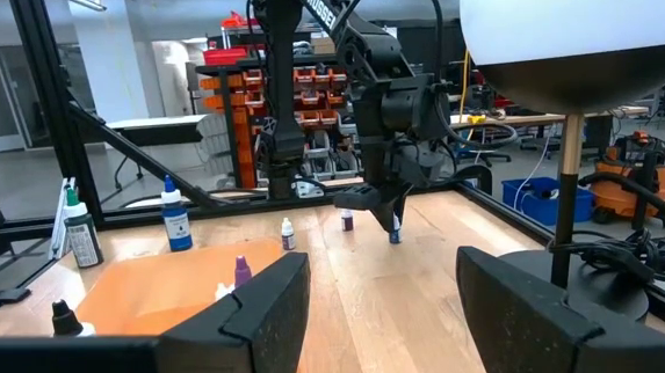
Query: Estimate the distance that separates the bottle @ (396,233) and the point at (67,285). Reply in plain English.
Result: Close to 0.468 metres.
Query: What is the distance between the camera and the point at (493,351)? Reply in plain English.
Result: Maybe 0.082 metres.
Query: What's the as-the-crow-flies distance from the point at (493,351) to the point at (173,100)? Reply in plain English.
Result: Somewhere around 5.231 metres.
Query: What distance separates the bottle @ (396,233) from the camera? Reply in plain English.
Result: It's 0.570 metres away.
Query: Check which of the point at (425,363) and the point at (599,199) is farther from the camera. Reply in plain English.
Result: The point at (599,199), by depth.
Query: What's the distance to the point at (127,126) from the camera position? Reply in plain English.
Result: 3.510 metres, roughly.
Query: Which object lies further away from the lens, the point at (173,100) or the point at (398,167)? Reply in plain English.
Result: That's the point at (173,100).
